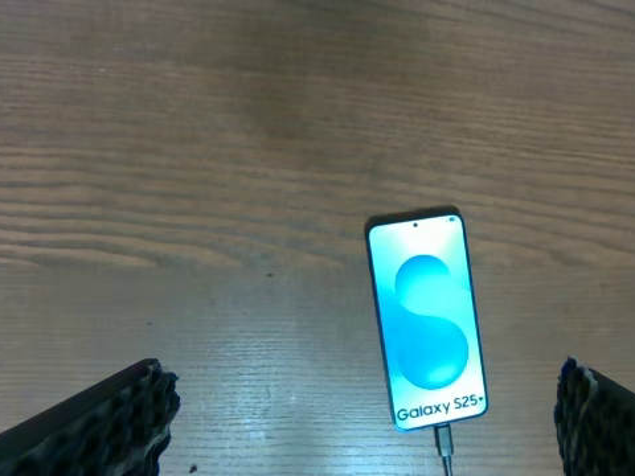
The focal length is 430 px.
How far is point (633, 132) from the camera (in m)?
0.356
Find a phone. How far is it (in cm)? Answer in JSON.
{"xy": [423, 292], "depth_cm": 31.9}
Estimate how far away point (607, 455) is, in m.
0.083
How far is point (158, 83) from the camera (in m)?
0.300
